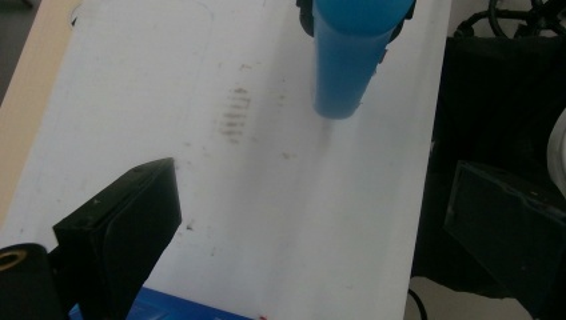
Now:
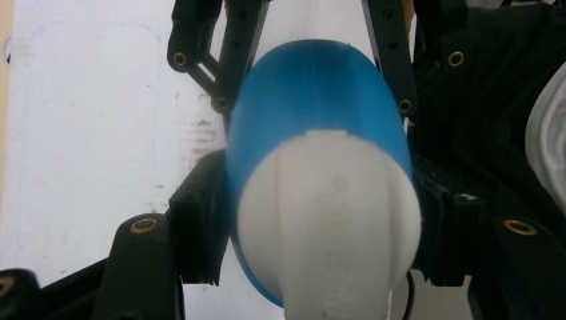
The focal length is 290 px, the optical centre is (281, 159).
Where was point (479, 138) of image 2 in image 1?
[500, 150]
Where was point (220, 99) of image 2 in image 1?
moved
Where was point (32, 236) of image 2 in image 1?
[52, 179]
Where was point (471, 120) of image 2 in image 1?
[493, 133]
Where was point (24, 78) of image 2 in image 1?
[84, 36]
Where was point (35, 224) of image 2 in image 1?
[58, 168]
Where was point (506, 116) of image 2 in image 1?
[528, 131]
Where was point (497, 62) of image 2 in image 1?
[519, 79]
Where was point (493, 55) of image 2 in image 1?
[515, 73]
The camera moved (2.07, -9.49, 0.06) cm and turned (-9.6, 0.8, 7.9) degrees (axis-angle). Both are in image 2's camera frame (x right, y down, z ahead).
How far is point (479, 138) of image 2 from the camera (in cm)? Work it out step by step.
In image 1: (500, 150)
Lens distortion: small
With the camera's turn undone = (500, 150) rotated by (9.6, -0.8, -7.9) degrees = (493, 71)
Disparity in y = 71 − 138 = -67 px
Pixels from centre = 71 − 159 = -88 px
Depth = (focal length × move down − pixels from centre × move ahead) ÷ disparity = (290 × (-9.49) − (-88) × 0.06) ÷ (-67) = (-2752.1 − (-5.28)) ÷ (-67) = -2746.82 ÷ (-67) = 41.0 cm
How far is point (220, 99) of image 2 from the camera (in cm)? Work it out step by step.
In image 1: it moved, so can't triangulate
Estimated depth ≈ 11.4 cm
